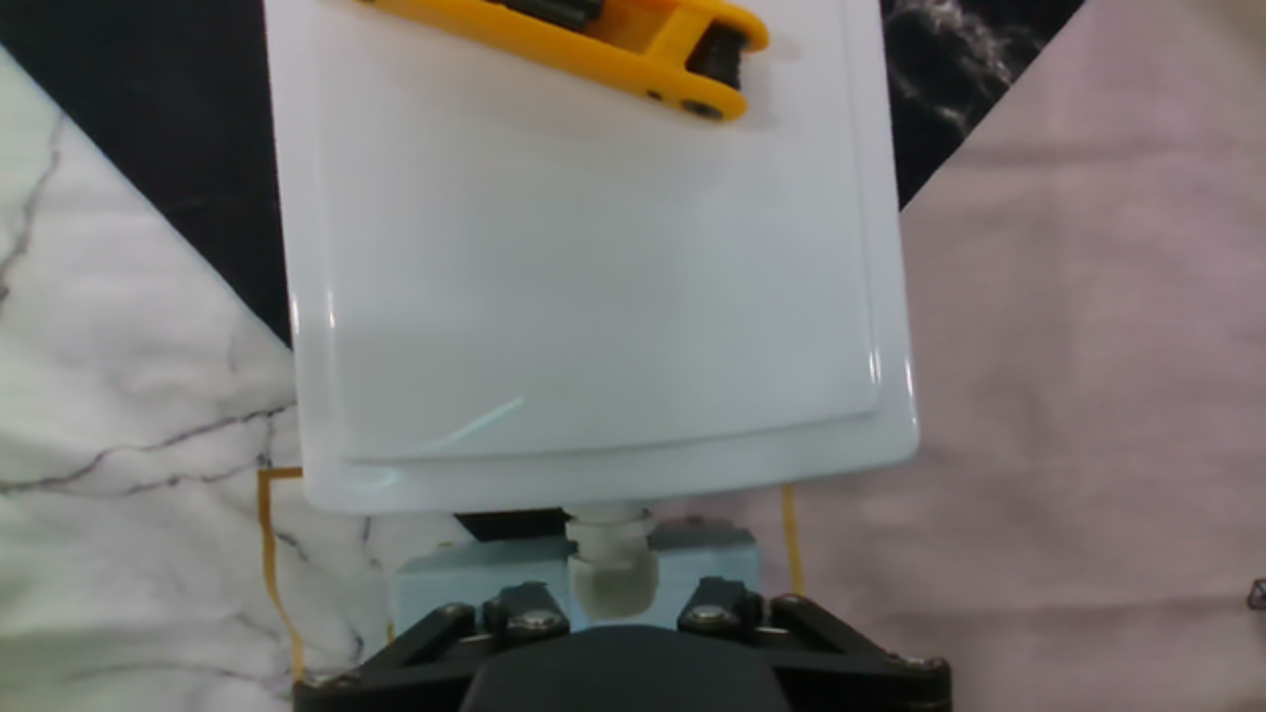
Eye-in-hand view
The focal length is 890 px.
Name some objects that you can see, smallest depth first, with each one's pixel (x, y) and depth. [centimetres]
white plastic tray: [515, 281]; 23.7 cm
white plastic fitting: [614, 572]; 27.0 cm
light blue box: [687, 554]; 36.7 cm

